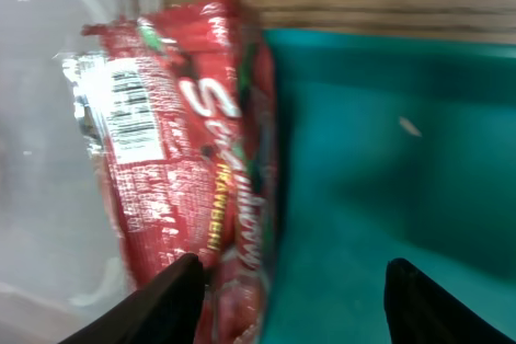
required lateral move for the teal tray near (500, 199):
Right.
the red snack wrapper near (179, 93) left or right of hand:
Left.
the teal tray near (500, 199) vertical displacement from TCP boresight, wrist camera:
Up 0.6 inches.
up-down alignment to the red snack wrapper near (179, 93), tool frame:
Up 1.7 inches.
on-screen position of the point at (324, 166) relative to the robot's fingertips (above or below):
Above.
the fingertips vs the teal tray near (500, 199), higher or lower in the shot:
Lower.
